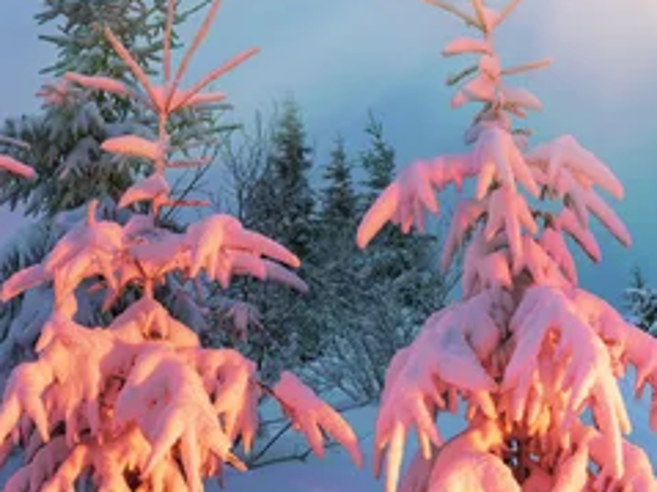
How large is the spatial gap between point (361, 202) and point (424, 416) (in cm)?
2723

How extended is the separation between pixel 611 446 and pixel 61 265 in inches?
160

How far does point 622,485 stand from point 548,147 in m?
2.54

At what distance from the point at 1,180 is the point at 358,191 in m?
24.3

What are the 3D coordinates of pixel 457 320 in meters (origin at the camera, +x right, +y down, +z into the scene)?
(0.91, 0.53, 6.60)

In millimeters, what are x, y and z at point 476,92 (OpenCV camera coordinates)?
(1130, -1171, 7206)

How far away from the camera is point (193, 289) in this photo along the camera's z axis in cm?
998

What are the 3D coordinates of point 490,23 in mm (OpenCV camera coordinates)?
(1267, -1741, 7424)

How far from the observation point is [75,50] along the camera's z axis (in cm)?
1278

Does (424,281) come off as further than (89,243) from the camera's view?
Yes

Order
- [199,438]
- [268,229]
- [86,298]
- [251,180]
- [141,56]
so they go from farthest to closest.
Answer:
[268,229], [251,180], [141,56], [86,298], [199,438]

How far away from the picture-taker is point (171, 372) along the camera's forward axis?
6408 millimetres

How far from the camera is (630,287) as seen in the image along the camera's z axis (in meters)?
36.0

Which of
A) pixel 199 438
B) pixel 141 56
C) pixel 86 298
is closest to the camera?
pixel 199 438

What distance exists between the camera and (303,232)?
3044 centimetres

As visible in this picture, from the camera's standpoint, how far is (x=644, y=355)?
20.9 feet

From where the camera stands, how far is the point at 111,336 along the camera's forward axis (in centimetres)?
674

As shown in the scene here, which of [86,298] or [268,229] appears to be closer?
[86,298]

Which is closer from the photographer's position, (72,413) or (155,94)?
(72,413)

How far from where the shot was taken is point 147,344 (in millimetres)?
6710

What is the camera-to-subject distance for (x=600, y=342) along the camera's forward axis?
5.99 meters

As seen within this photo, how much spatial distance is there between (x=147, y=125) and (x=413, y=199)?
597cm

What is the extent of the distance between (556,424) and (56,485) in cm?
348
